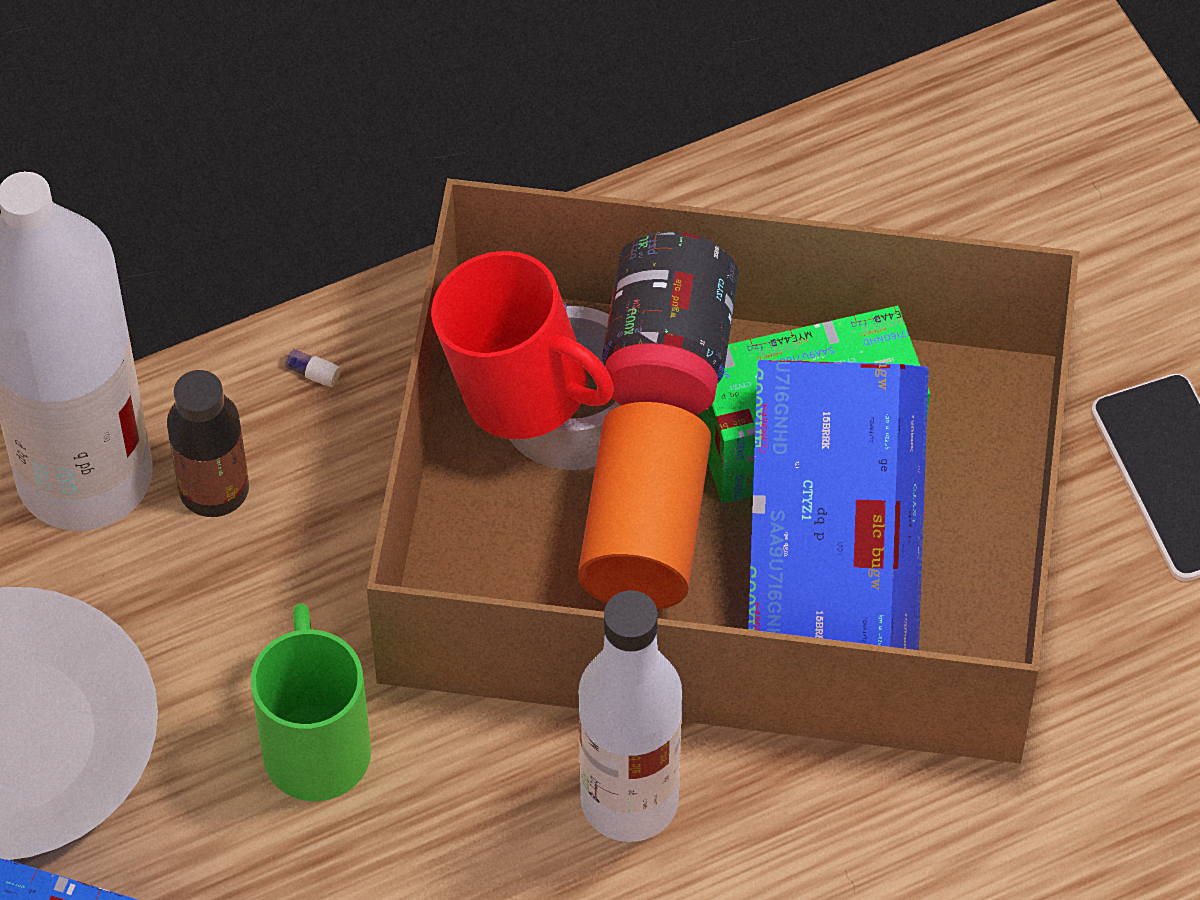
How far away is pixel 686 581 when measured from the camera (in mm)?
2490

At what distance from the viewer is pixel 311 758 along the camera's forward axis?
245.6 cm

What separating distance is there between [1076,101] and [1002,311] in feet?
0.708

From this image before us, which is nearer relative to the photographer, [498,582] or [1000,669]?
[1000,669]

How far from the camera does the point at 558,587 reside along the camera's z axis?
2578mm

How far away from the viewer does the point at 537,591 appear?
8.453 feet

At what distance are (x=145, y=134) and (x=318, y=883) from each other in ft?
4.745

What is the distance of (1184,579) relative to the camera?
2.578 m

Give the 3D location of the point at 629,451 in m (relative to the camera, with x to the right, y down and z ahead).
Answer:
(0.018, 0.001, 2.511)

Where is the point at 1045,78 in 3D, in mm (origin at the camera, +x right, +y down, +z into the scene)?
(302, -252, 2785)

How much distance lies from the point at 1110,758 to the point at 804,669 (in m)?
0.210

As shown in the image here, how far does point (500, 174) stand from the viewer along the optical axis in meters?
3.765

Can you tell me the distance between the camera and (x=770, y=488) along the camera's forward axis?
249.4 cm

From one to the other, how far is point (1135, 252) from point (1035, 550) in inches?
9.50

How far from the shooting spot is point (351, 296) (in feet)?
8.843

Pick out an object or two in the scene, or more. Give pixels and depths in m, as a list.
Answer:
- mug (514, 346): 2.593 m

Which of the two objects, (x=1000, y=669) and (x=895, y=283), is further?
(x=895, y=283)
